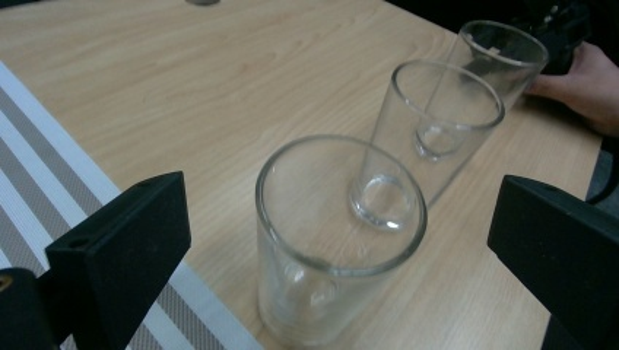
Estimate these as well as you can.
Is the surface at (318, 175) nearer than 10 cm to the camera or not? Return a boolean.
False
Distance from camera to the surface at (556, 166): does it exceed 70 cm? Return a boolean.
False
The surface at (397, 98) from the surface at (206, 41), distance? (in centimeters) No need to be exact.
That's roughly 30 cm.
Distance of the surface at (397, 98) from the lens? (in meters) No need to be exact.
Somewhere near 0.16 m.
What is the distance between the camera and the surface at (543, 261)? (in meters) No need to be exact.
The depth is 0.07 m.
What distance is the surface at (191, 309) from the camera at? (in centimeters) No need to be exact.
It's about 19 cm away.
